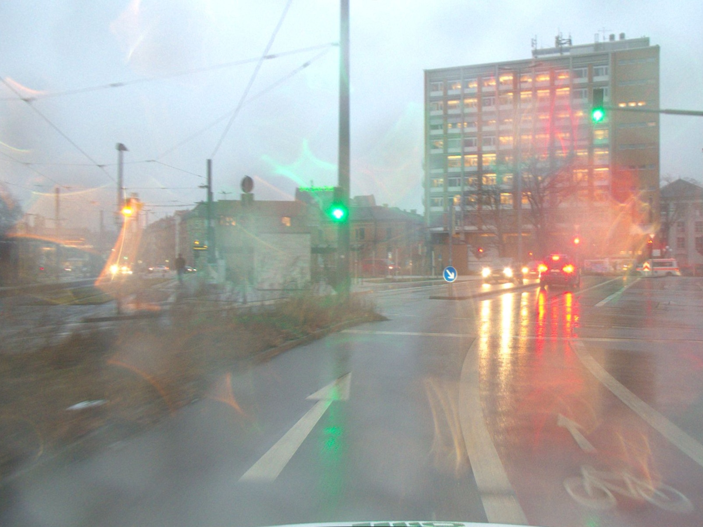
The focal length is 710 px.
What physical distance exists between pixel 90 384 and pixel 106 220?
17168 millimetres

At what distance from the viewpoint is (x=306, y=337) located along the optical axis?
43.3 ft

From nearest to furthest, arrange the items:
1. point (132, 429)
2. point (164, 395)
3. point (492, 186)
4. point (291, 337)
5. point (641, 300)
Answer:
point (132, 429)
point (164, 395)
point (291, 337)
point (492, 186)
point (641, 300)

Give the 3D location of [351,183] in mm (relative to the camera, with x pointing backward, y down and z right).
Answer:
(-18412, -1987, -3)

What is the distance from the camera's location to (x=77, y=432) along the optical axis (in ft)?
18.5

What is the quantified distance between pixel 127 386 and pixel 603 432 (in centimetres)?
460

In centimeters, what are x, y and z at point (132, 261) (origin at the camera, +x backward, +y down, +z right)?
(-2377, -5, -725)

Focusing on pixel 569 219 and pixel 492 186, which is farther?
pixel 569 219

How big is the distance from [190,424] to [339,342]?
6478 mm

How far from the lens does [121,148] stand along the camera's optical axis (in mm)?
23440

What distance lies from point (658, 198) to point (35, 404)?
56670 mm

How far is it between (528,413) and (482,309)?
20852 millimetres

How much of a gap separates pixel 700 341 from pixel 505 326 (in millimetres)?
33740

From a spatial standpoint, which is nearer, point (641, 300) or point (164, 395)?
point (164, 395)

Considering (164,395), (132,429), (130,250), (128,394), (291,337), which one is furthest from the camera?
(130,250)

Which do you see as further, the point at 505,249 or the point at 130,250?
the point at 505,249

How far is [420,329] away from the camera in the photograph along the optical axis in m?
28.4

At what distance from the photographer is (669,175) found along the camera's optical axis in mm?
54996

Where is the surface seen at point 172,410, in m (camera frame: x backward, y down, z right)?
(-7.01, 1.38, -1.75)

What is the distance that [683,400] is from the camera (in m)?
8.06

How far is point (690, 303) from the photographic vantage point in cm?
5460

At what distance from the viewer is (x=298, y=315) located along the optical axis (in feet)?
48.0

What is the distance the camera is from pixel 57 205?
903 inches
